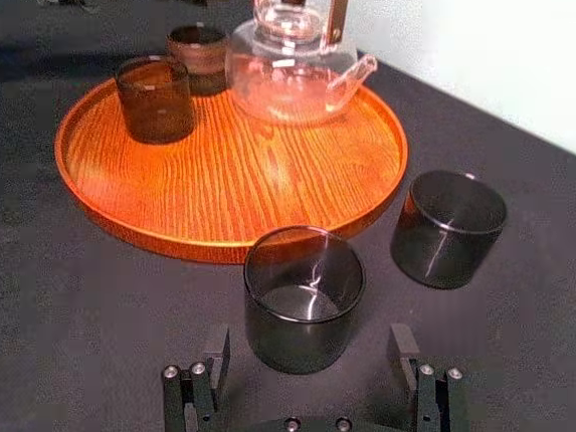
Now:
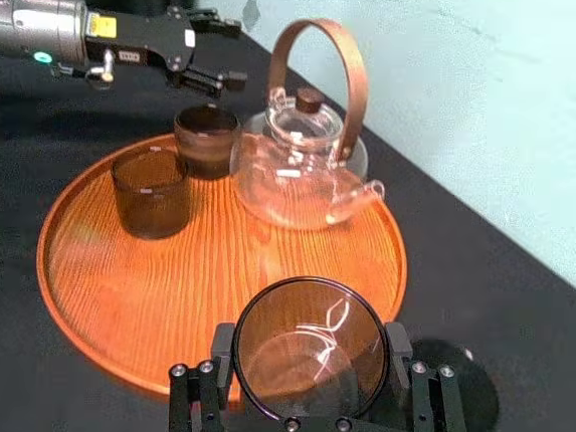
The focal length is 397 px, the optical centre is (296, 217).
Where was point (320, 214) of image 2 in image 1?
[318, 103]
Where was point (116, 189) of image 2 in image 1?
[121, 97]
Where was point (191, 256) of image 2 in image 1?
[202, 154]
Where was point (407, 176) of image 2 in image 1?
[395, 78]
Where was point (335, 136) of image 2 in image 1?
[323, 22]
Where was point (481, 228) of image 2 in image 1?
[471, 112]
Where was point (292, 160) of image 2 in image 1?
[285, 50]
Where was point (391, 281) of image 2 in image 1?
[393, 156]
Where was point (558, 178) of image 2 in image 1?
[539, 45]
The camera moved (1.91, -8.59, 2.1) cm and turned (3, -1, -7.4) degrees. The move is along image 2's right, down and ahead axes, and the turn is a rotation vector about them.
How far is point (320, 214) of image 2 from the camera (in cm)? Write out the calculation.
Match in image 1: (318, 103)
Lens distortion: small
With the camera's turn undone = (318, 103) rotated by (-3, 1, 7.4) degrees = (338, 129)
Parallax in y = 129 − 214 = -85 px
Pixels from centre = 129 − 217 = -88 px
Depth = (focal length × move down − pixels from centre × move ahead) / parallax = (397 × (-8.59) − (-88) × 2.1) / (-85) = (-3410.23 − (-184.8)) / (-85) = -3225.43 / (-85) = 37.9 cm
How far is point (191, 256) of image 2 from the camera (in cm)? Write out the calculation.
Match in image 1: (202, 154)
Lens distortion: small
With the camera's turn undone = (202, 154) rotated by (-3, 1, 7.4) degrees = (217, 164)
Parallax in y = 164 − 256 = -92 px
Pixels from centre = 164 − 217 = -53 px
Depth = (focal length × move down − pixels from centre × move ahead) / parallax = (397 × (-8.59) − (-53) × 2.1) / (-92) = (-3410.23 − (-111.3)) / (-92) = -3298.93 / (-92) = 35.9 cm
